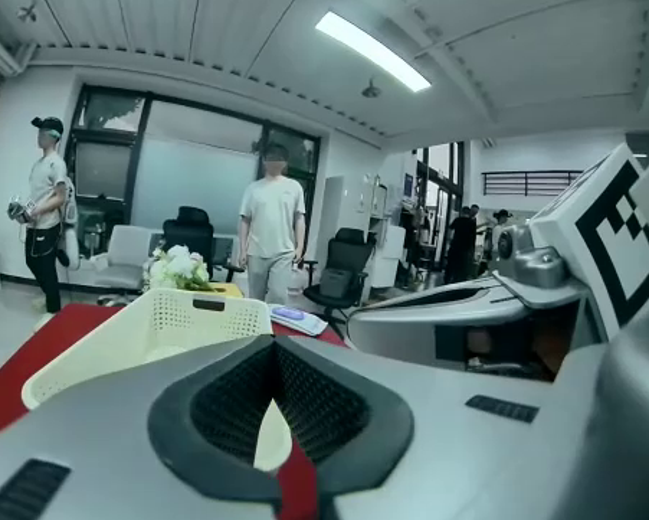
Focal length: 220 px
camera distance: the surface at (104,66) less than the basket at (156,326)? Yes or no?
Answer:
No
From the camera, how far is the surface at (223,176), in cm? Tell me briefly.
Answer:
Approximately 253 centimetres.
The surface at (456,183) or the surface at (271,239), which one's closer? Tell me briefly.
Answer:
Pretty sure it's the surface at (271,239).
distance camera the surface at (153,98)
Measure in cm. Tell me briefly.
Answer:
169 centimetres.
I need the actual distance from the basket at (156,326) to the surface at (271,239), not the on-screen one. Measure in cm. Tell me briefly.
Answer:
That's roughly 135 centimetres.
